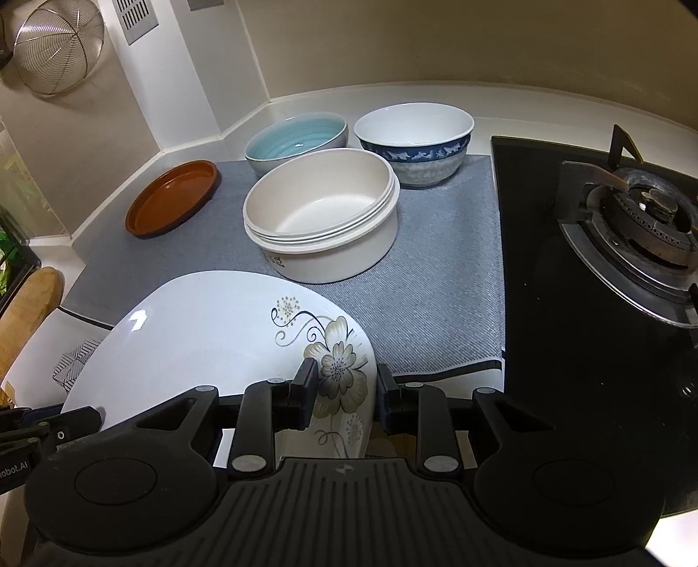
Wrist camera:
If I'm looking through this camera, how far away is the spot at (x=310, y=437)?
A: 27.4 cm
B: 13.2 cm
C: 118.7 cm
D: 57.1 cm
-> B: 13.2 cm
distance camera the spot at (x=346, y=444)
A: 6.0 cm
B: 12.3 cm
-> B: 12.3 cm
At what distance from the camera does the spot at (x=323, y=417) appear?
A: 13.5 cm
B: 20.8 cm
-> A: 13.5 cm
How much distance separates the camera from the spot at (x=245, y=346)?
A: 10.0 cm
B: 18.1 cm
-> B: 18.1 cm
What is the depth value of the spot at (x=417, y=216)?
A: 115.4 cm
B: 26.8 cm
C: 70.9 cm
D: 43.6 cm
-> B: 26.8 cm
